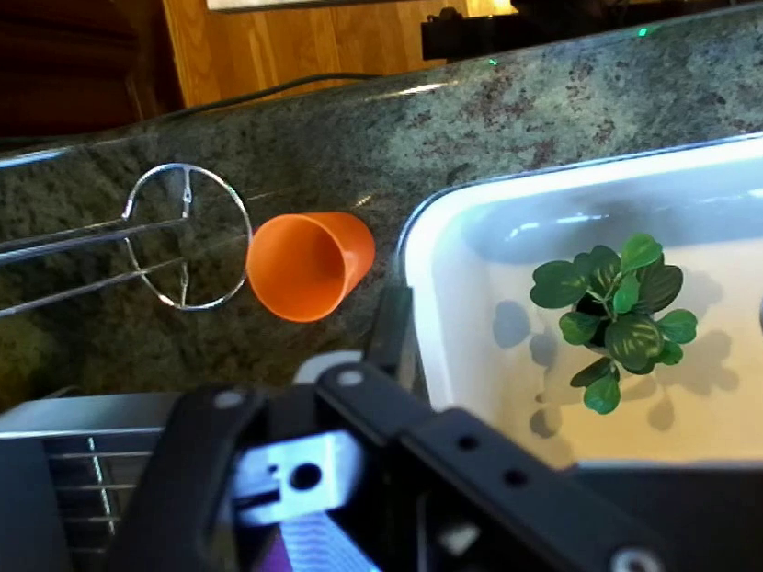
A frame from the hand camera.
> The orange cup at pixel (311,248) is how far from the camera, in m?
About 0.523 metres from the camera.
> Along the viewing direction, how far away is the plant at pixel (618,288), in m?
Close to 0.579 metres.
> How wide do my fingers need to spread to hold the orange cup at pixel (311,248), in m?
0.088 metres, roughly.
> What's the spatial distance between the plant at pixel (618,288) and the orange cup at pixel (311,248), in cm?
Close to 25.9 centimetres.
